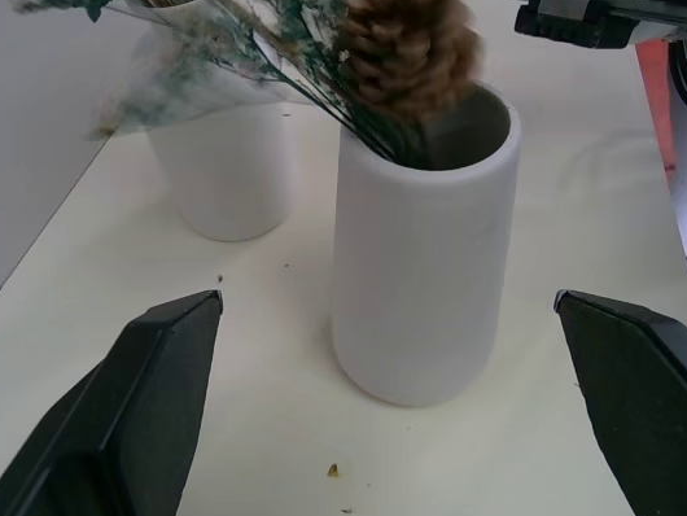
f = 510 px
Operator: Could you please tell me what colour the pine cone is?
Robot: The pine cone is brown.
Operator: Which one is more in the foreground, the point at x=598, y=427 or the point at x=27, y=276?
Robot: the point at x=598, y=427
Operator: Which one is farther, camera-wise: the point at x=327, y=21 or the wide vase near x=423, y=266?
Robot: the wide vase near x=423, y=266
Operator: Give me the difference in range between the point at x=574, y=231 and the point at x=357, y=267, the first being farther.
Robot: 11.5cm
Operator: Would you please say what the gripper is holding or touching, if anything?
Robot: Nothing; its jaws are open.
Operator: what is distance of the point at x=52, y=428 to the camera
Robot: 6.1cm
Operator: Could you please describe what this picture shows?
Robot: Two open black gripper jaws are on either side of a white cylindrical vase on a white surface, with a second white container behind it and greenery and a pine cone above.
